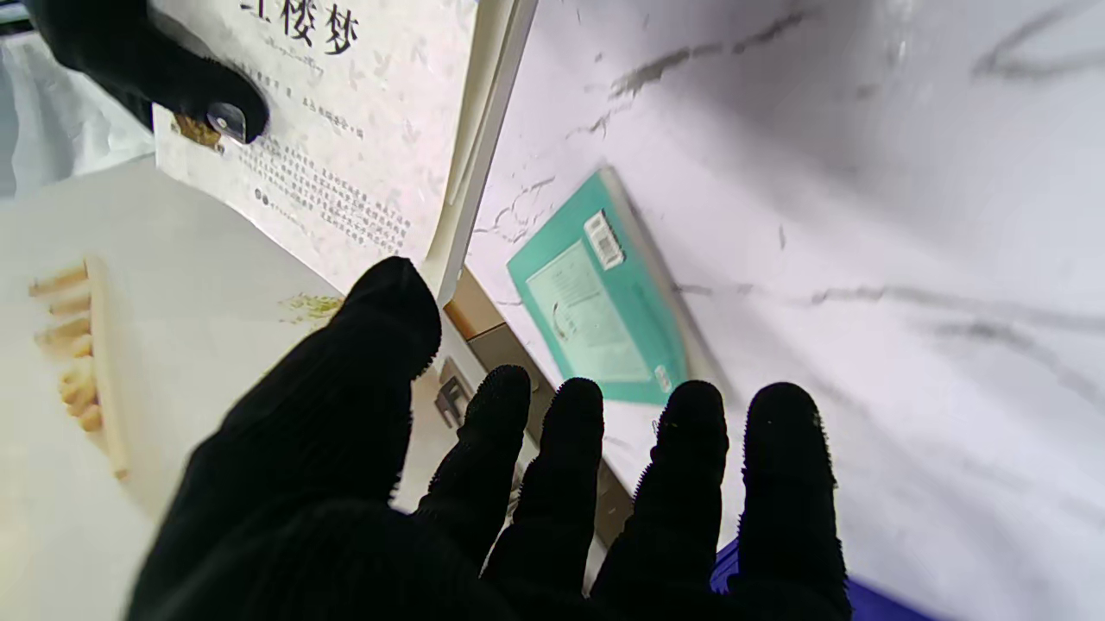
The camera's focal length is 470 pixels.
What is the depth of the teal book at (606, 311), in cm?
31.3
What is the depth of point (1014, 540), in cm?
15.6
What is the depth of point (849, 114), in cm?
14.1
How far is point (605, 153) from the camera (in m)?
0.252
